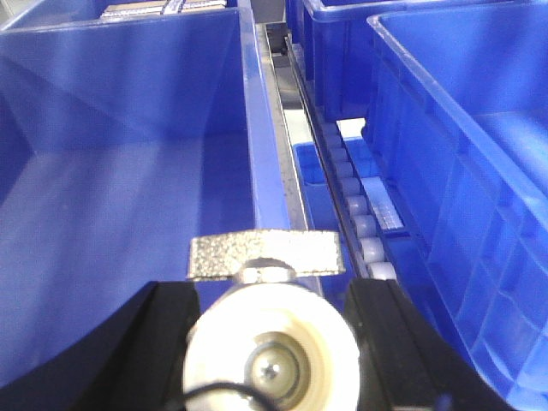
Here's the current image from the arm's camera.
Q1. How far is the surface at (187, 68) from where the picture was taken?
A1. 54.8 cm

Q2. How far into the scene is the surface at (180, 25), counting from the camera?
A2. 51.7 cm

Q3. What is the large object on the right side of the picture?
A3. A blue plastic bin

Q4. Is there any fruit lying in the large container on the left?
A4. No, there is no fruit visible in it.

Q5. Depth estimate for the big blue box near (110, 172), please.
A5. 56.5 cm

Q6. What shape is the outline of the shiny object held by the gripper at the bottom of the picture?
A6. Its outline is round.

